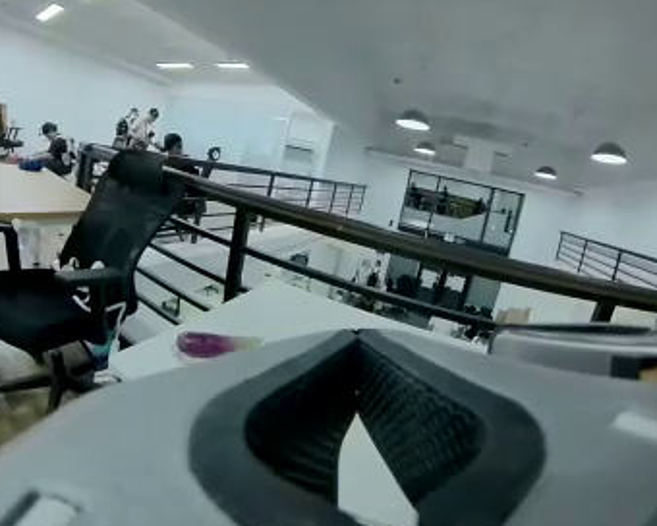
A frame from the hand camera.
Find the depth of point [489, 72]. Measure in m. 3.50
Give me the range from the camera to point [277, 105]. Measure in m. 5.24
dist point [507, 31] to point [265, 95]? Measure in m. 4.55
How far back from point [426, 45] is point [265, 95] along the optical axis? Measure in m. 2.00
